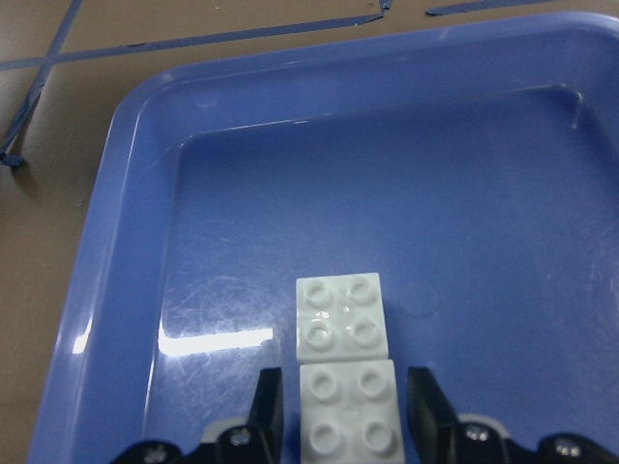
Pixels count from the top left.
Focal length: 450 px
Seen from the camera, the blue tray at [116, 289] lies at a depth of 18 cm.
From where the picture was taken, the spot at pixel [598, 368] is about 16 cm away.
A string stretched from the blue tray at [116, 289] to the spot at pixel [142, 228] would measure 4 cm.
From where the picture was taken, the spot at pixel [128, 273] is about 19 cm away.
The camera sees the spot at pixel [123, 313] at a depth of 18 cm.
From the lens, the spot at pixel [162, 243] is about 22 cm away.
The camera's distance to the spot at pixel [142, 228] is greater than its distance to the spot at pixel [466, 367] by 4 cm.
